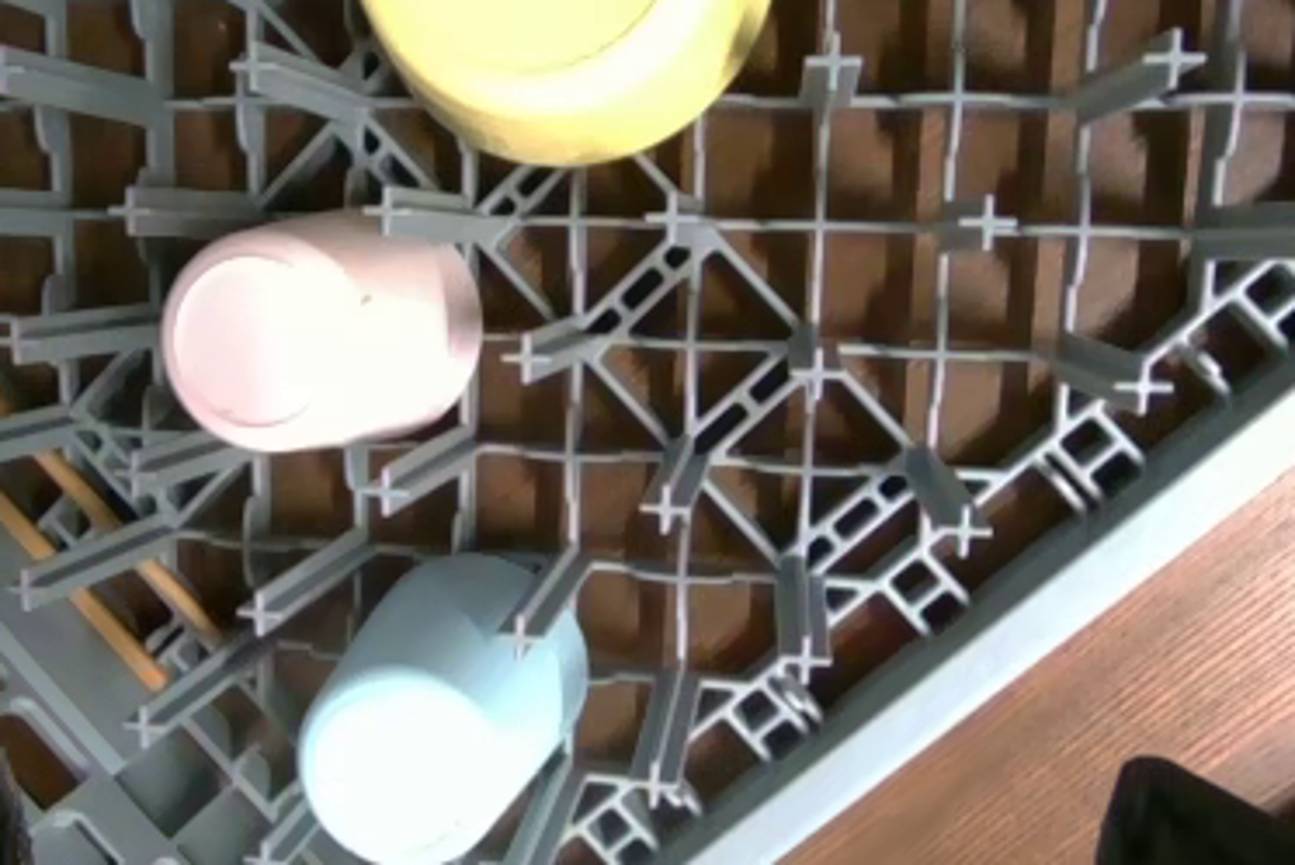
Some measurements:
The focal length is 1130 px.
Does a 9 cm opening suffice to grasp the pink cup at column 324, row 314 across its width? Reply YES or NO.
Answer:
YES.
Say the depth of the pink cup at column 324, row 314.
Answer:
~28.8 cm.
